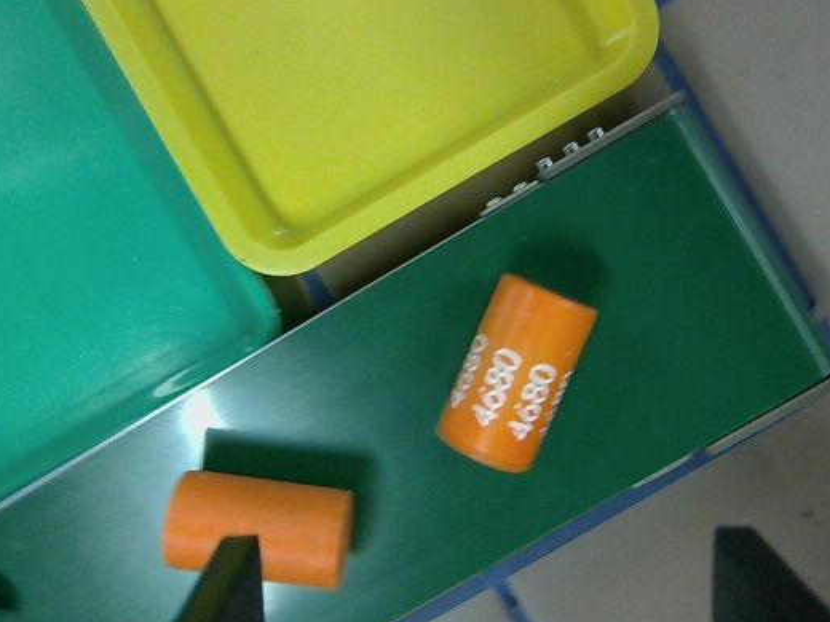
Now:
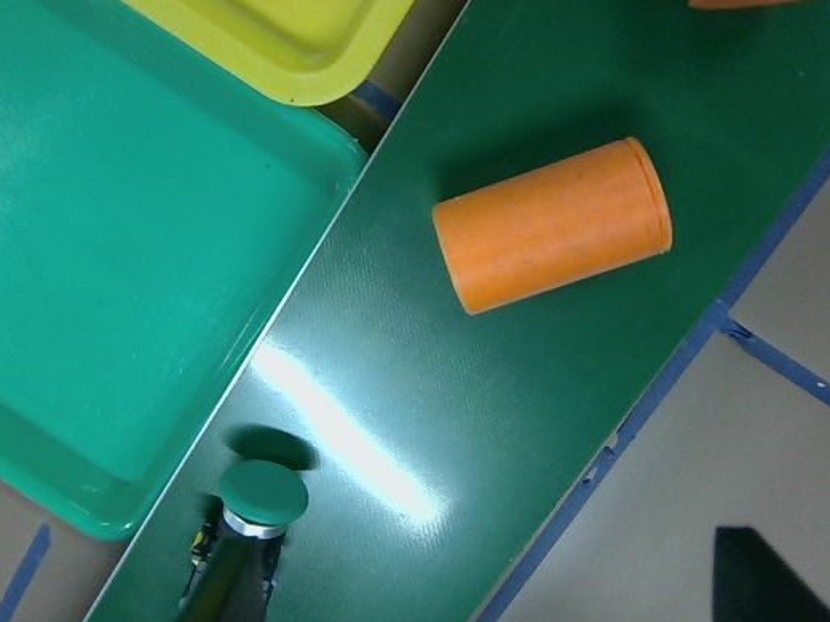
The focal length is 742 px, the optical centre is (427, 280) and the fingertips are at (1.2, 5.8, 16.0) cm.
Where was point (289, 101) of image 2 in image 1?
[241, 259]
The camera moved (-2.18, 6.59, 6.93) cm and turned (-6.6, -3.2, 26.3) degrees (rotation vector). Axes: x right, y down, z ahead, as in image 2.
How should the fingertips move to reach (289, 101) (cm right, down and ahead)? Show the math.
In image 1: (241, 259)
Lens distortion: small
With the camera's turn undone = (241, 259) rotated by (6.6, 3.2, -26.3) degrees = (273, 252)
Parallax in y = 252 − 101 = 151 px
Pixels from centre = 252 − 280 = -28 px
Depth = (focal length × move down − pixels from centre × move ahead) / parallax = (742 × 6.59 − (-28) × 6.93) / 151 = (4889.78 − (-194.04)) / 151 = 5083.82 / 151 = 33.7 cm
Right of the camera = (x − centre x) × depth / focal length = (289 − 427) × 33.7 / 742 = -6.3 cm
Down from the camera = (y − centre y) × depth / focal length = (101 − 280) × 33.7 / 742 = -8.1 cm
From the fingertips = (right, down, depth) − fingertips = (-6.3, -8.1, 33.7) − (1.2, 5.8, 16.0) = (-7.5, -13.9, 17.7) cm
Is that point where the fingertips would close? no
